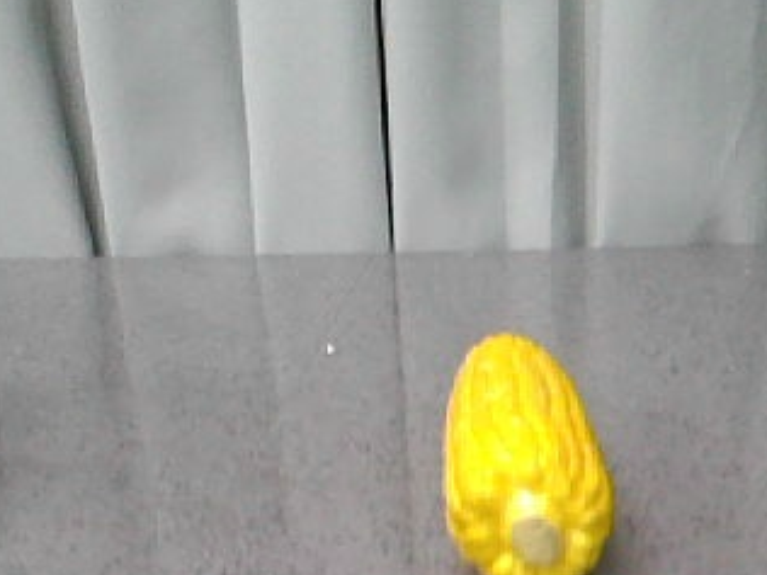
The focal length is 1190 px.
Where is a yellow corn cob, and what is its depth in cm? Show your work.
Location: (527, 484)
Edges: (445, 465), (605, 465)
Span in the image = 605 - 445 = 160 px
True span ≈ 4.8 cm
Depth = focal length * true span / span in the image = 1190 * 4.8 / 160 = 35.7 cm
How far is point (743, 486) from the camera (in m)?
0.429
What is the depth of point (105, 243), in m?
0.802
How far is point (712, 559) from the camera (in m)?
0.378
